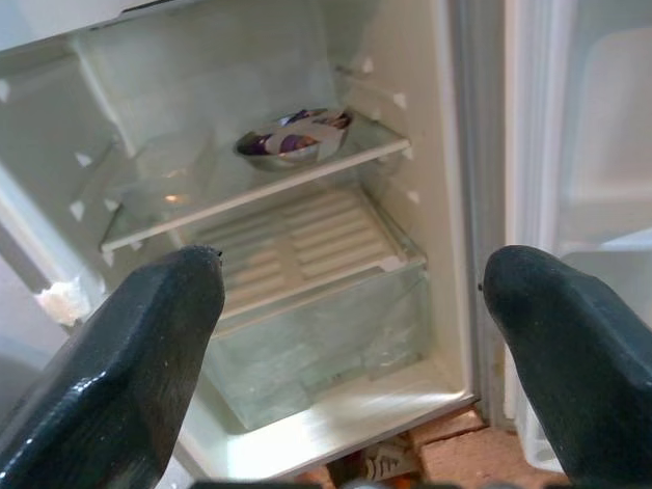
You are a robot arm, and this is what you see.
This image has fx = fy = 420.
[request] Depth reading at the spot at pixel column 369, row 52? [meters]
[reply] 0.521 m
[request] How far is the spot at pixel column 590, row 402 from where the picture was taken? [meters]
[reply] 0.067 m
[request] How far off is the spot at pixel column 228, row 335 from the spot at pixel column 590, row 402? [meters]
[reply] 0.546 m
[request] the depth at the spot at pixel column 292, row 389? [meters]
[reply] 0.678 m
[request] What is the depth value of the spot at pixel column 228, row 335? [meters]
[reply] 0.575 m
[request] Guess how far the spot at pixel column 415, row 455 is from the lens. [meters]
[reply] 0.689 m
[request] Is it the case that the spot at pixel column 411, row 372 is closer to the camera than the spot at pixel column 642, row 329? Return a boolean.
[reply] False
